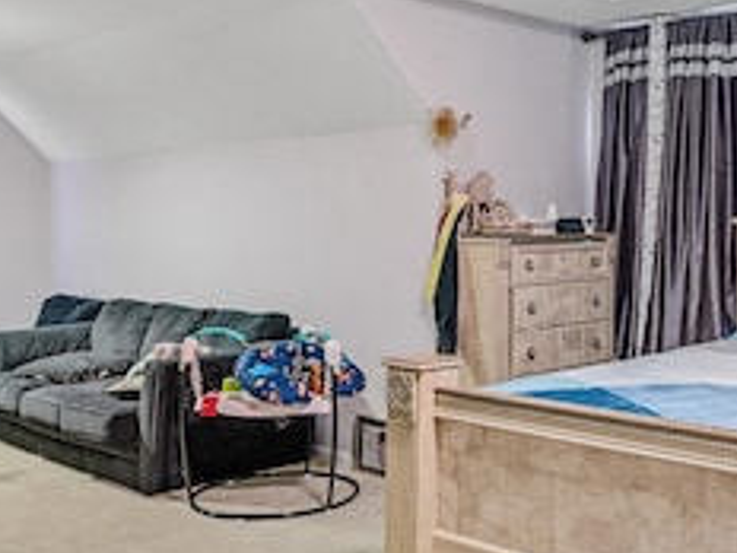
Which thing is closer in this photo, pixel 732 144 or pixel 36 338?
pixel 732 144

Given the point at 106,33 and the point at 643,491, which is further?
the point at 106,33

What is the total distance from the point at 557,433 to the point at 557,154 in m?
2.85

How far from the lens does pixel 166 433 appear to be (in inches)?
194

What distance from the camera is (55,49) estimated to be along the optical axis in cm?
641

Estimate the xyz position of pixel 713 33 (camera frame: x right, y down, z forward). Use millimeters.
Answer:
(1731, -1222, 4668)

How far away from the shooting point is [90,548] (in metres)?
4.16

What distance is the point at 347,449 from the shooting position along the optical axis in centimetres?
535

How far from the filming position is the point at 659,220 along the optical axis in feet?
16.1

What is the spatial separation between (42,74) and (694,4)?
14.1 ft

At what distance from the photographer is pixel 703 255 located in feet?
15.5

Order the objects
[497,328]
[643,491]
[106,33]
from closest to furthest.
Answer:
[643,491] → [497,328] → [106,33]

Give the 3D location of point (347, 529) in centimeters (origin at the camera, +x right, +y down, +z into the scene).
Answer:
(-5, 102, 420)

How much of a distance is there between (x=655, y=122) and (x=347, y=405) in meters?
2.18

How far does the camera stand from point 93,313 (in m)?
7.27

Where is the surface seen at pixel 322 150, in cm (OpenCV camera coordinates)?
(-22, -70, 551)

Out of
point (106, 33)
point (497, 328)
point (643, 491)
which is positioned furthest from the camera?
point (106, 33)

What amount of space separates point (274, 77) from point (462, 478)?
2907mm

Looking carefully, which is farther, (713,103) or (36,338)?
(36,338)

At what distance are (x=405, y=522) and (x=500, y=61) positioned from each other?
2689 mm

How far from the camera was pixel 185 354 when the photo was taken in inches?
191

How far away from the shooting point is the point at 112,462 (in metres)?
5.15

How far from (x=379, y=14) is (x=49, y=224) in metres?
4.47
